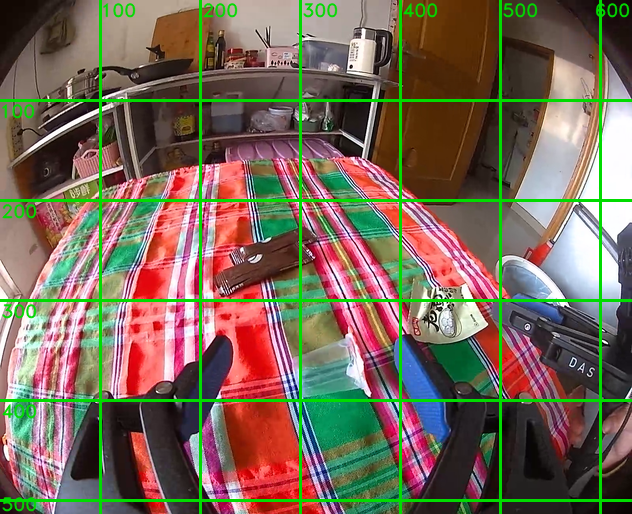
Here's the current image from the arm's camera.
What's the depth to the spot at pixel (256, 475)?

10.2 centimetres.

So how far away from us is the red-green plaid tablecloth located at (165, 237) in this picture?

23.9 centimetres.

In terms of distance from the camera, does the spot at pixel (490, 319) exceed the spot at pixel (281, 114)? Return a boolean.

False

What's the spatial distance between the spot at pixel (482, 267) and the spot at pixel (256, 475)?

31.8 centimetres.

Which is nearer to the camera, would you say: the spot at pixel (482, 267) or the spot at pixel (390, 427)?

The spot at pixel (390, 427).

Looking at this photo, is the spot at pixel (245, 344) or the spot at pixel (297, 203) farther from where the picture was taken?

The spot at pixel (297, 203).

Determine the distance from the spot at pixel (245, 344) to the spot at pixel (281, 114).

118.0 centimetres.

